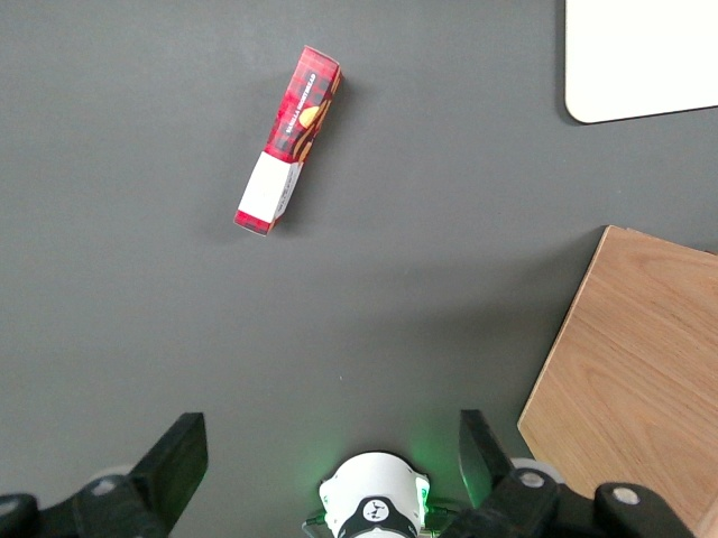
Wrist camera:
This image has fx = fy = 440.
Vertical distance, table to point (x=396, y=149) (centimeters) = 0.0
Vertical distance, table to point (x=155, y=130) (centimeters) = 0.0
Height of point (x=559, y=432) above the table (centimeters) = 10.5
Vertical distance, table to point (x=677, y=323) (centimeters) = 19.6
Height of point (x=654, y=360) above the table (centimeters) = 19.3
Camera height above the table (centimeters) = 60.2
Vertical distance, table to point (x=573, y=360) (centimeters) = 6.6
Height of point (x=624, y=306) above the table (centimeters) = 11.1
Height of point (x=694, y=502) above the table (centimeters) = 30.0
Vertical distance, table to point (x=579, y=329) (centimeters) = 4.7
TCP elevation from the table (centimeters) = 46.0
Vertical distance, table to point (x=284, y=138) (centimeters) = 9.7
